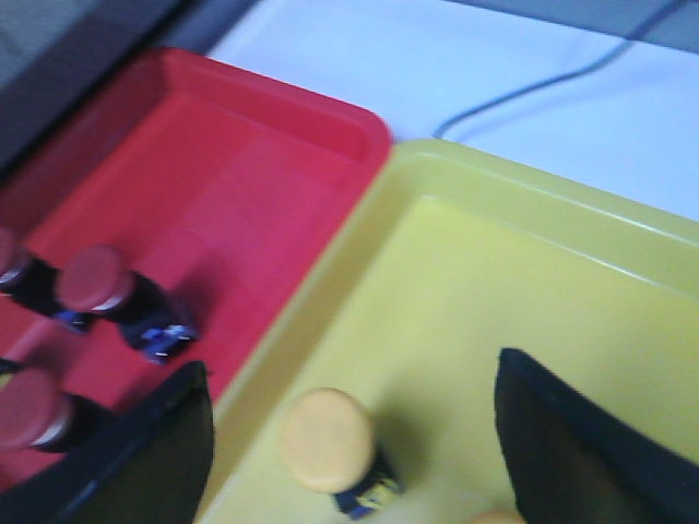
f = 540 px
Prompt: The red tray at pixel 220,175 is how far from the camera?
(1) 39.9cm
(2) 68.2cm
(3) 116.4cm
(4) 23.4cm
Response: 1

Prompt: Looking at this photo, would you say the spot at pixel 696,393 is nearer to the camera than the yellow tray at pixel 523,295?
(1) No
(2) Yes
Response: 2

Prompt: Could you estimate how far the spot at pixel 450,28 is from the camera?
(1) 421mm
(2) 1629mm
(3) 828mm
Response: 1

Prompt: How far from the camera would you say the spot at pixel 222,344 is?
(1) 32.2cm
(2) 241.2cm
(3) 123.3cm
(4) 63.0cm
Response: 1

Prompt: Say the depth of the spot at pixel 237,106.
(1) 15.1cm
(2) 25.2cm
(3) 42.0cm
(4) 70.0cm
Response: 3

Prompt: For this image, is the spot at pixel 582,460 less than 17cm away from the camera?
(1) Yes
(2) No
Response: 1

